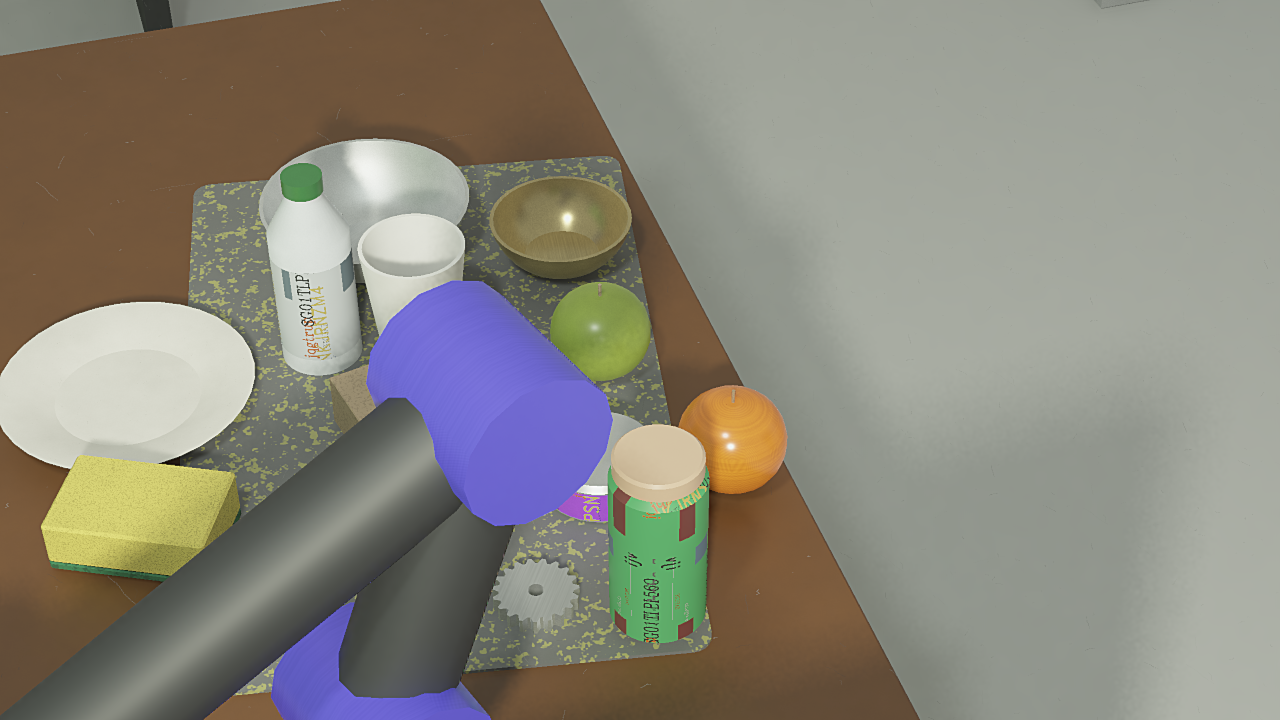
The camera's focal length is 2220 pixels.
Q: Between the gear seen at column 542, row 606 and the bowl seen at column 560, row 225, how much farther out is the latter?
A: 0.32 meters.
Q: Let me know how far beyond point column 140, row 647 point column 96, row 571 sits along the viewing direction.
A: 0.43 meters.
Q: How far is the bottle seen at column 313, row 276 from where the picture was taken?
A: 1.61 meters.
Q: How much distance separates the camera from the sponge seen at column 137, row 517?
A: 1.50 meters.
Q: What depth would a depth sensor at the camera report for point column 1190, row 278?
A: 2.94 meters.
